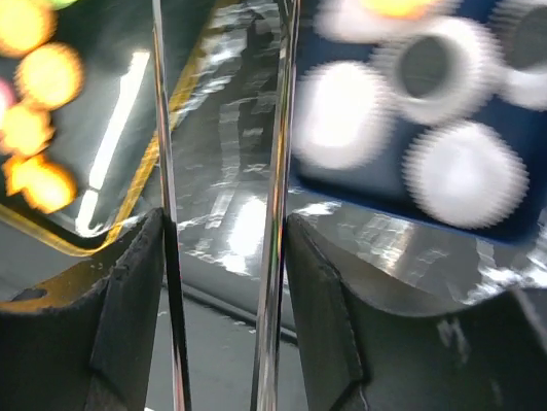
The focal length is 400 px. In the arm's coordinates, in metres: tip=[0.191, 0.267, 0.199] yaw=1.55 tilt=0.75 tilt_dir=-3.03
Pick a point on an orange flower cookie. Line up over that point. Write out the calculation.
Orange flower cookie: at (26, 132)
Going straight down, the gripper lands at: (256, 163)
Gap right in the picture: about -0.188 m
Gap up in the picture: about 0.028 m
Picture right, in the arm's axes = (cos(yaw), sin(yaw)) = (cos(1.55), sin(1.55)) = (0.021, 1.000)
Picture up, in the arm's axes = (-sin(yaw), cos(yaw)) = (-1.000, 0.021)
Move = gap right * picture right + gap up * picture up = -0.188 * (0.021, 1.000) + 0.028 * (-1.000, 0.021) = (-0.032, -0.187) m
Goal = tip + move = (0.191, 0.267) + (-0.032, -0.187) = (0.159, 0.080) m
Length of the move = sqrt((-0.032)^2 + (-0.187)^2) = 0.190 m
Lined up before the move (within 0.02 m)? 0.190 >= 0.02, so no
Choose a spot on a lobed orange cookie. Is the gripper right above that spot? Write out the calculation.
Lobed orange cookie: at (19, 22)
Going straight down, the gripper lands at: (256, 163)
Gap right in the picture: about -0.187 m
Gap up in the picture: about 0.115 m
Picture right, in the arm's axes = (cos(yaw), sin(yaw)) = (cos(1.55), sin(1.55)) = (0.021, 1.000)
Picture up, in the arm's axes = (-sin(yaw), cos(yaw)) = (-1.000, 0.021)
Move = gap right * picture right + gap up * picture up = -0.187 * (0.021, 1.000) + 0.115 * (-1.000, 0.021) = (-0.119, -0.185) m
Goal = tip + move = (0.191, 0.267) + (-0.119, -0.185) = (0.072, 0.082) m
Length of the move = sqrt((-0.119)^2 + (-0.185)^2) = 0.220 m
Lined up (within 0.02 m)? 0.220 >= 0.02, so no
